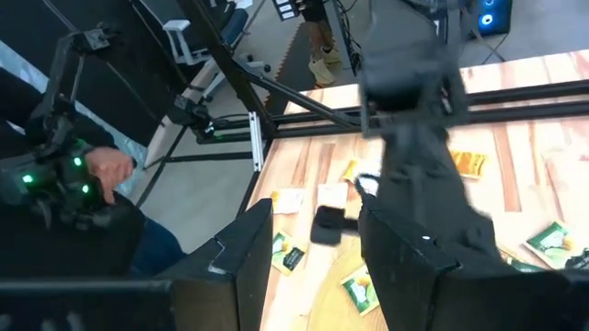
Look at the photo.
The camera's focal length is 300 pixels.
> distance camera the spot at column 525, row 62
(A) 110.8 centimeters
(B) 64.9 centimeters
B
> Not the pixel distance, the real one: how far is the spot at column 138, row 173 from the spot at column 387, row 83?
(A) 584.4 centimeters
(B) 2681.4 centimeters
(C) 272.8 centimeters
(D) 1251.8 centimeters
C
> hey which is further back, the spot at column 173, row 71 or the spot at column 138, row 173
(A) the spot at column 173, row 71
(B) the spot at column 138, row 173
A
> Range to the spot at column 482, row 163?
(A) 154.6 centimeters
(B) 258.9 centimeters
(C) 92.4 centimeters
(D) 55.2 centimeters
D
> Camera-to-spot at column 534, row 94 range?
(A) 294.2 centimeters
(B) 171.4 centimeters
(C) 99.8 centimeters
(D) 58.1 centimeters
D
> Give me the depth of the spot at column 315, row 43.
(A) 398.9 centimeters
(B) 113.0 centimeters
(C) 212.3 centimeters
C
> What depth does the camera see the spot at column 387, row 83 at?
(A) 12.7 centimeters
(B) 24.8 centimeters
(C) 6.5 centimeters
B
